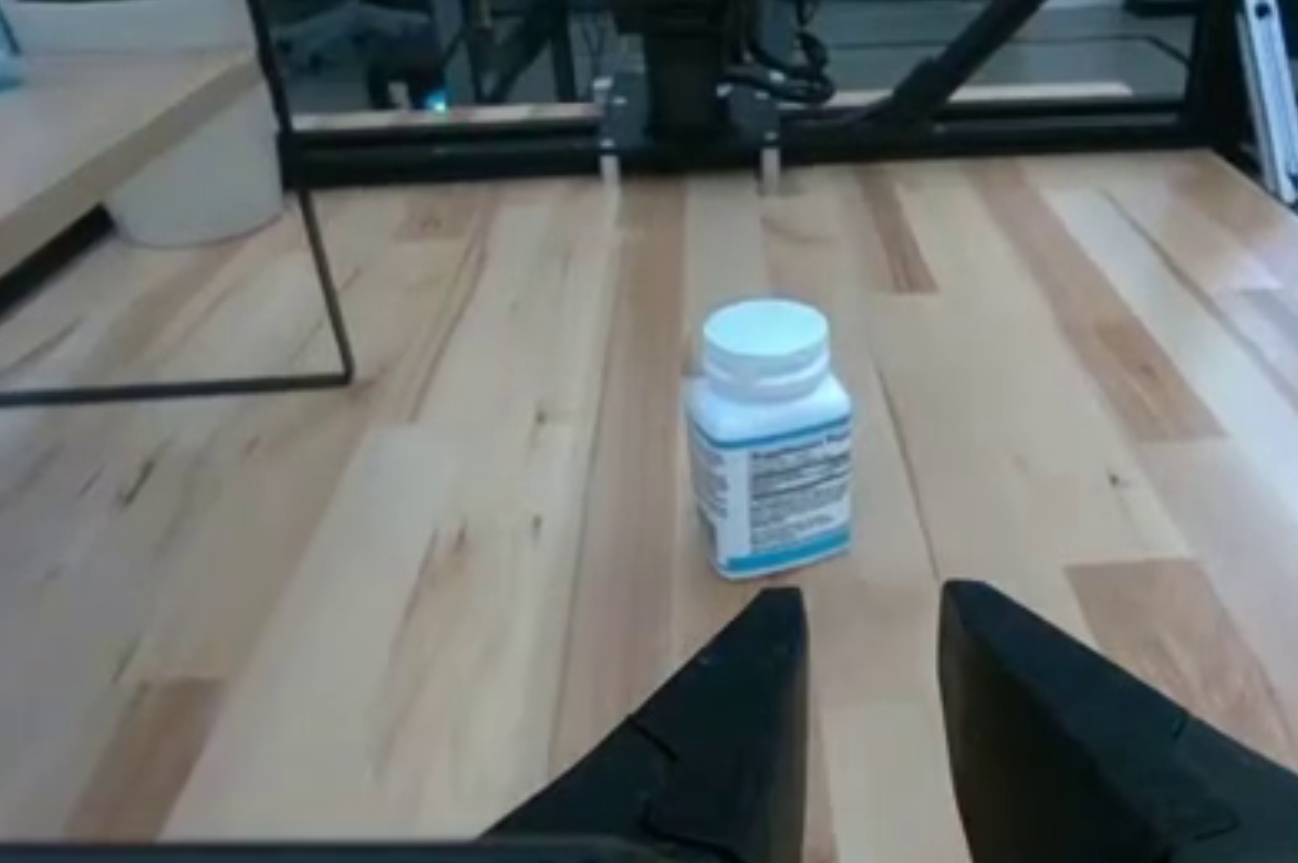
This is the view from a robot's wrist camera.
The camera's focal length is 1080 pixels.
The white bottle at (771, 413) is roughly 50 millimeters across.
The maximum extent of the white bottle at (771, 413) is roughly 89 millimeters.
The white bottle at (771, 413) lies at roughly 332 millimeters from the camera.
